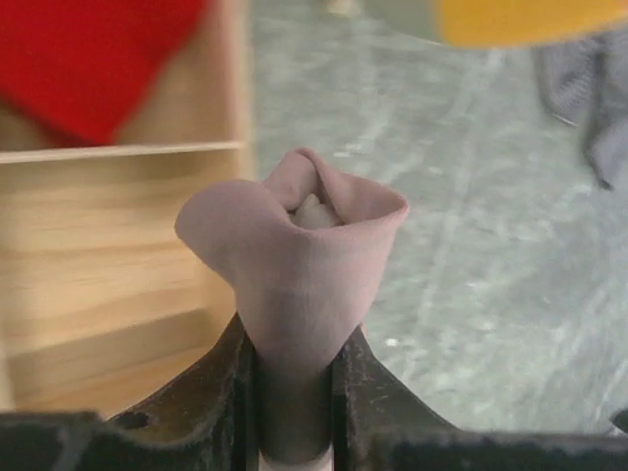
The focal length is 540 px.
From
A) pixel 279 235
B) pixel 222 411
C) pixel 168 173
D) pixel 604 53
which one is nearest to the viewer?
pixel 222 411

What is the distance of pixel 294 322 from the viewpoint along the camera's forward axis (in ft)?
0.359

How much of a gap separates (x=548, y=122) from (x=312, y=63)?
27.3 centimetres

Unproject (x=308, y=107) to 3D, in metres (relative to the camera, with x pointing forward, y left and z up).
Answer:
(0.326, 0.003, 0.076)

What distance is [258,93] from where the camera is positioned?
304 mm

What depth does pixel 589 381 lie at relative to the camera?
62.4 centimetres

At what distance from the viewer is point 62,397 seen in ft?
0.835

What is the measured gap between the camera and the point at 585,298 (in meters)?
0.588

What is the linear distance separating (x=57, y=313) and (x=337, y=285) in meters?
0.189

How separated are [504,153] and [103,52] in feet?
1.126

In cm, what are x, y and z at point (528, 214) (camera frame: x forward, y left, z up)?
(49.0, -19.5, 1.9)

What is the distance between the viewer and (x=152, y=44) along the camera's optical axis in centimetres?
22.5

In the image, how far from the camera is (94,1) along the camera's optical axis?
0.207 m

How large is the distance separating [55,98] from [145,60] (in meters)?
0.039

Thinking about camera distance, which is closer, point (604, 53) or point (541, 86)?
point (541, 86)

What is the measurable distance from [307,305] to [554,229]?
1.572 ft

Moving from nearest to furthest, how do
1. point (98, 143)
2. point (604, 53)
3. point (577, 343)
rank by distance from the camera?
1. point (98, 143)
2. point (604, 53)
3. point (577, 343)

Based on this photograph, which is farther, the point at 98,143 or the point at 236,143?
the point at 236,143

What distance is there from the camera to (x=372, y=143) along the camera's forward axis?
36.1cm

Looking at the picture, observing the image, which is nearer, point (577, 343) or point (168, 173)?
point (168, 173)

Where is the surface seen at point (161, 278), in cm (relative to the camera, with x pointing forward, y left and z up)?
(27.7, 7.8, -2.2)

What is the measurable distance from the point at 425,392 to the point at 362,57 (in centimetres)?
26.1

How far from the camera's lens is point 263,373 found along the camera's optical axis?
0.315ft
